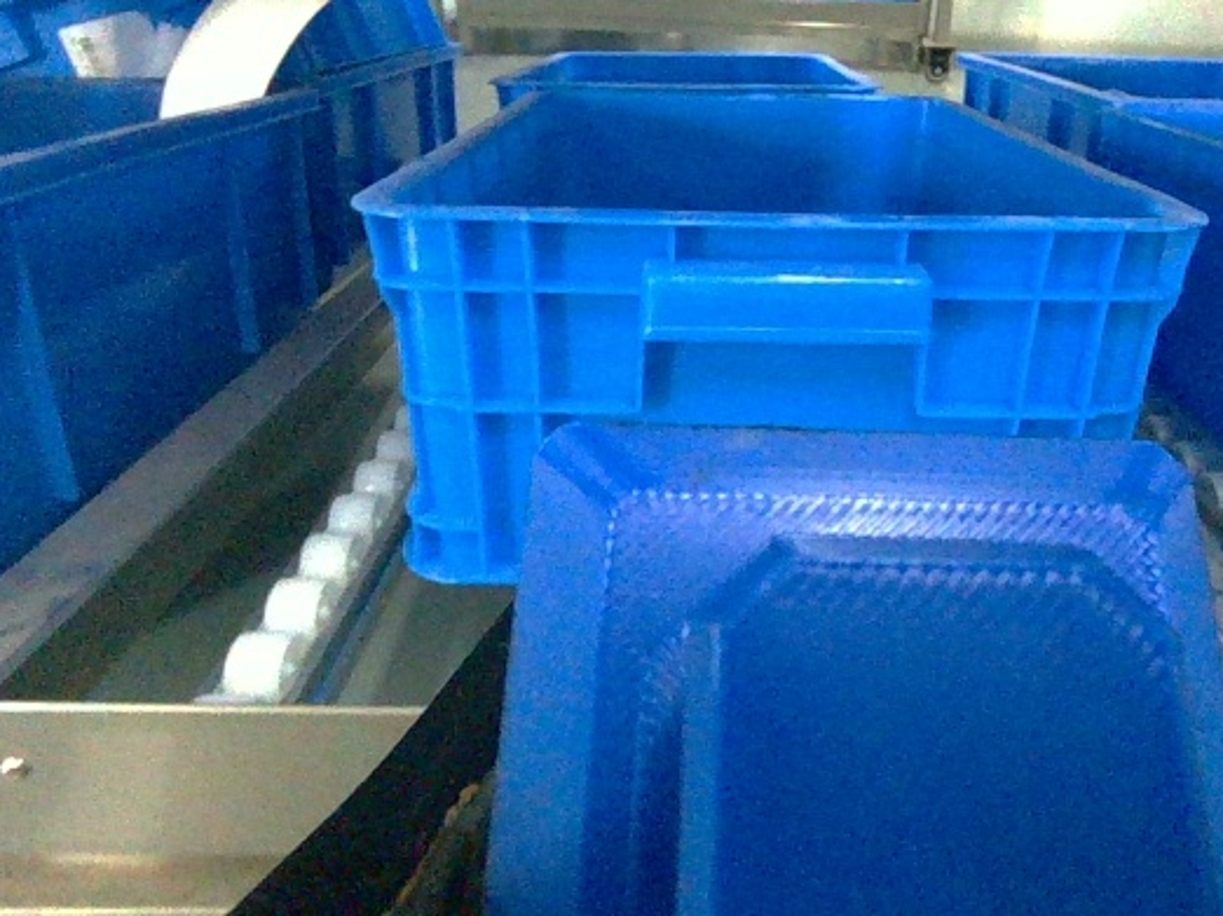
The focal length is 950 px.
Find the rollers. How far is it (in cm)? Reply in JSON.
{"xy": [312, 575], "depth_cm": 42.4}
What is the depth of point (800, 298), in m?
0.330
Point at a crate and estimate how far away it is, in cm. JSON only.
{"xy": [779, 294], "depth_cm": 32.9}
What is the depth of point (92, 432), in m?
0.454
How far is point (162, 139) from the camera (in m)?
0.491
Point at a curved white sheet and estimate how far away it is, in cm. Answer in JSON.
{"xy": [263, 26], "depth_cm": 64.3}
